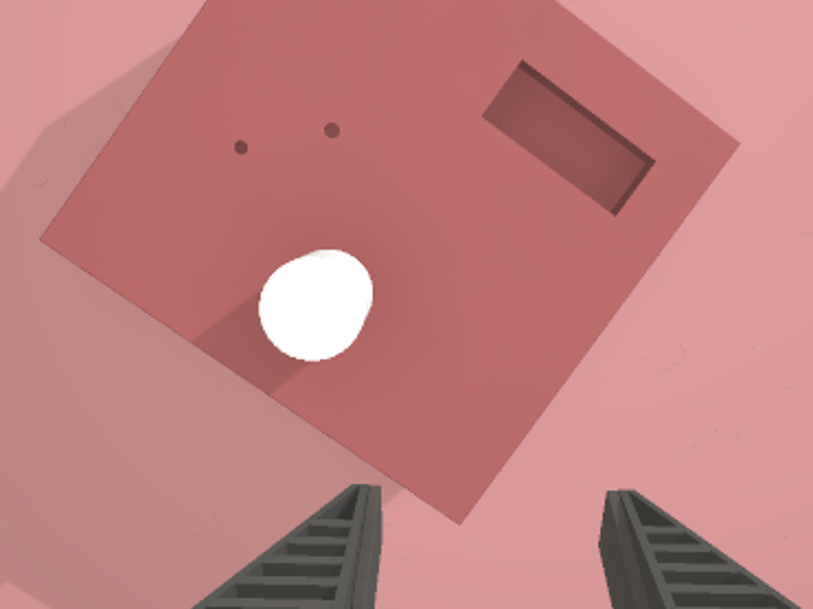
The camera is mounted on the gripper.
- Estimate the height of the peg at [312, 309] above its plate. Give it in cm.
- 3.7 centimetres
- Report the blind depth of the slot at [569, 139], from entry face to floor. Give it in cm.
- 1.1 centimetres
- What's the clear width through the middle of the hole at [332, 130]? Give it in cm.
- 0.5 centimetres
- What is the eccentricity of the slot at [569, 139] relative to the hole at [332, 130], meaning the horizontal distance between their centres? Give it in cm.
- 7.8 centimetres
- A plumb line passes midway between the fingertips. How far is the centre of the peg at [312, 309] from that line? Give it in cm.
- 5.4 centimetres
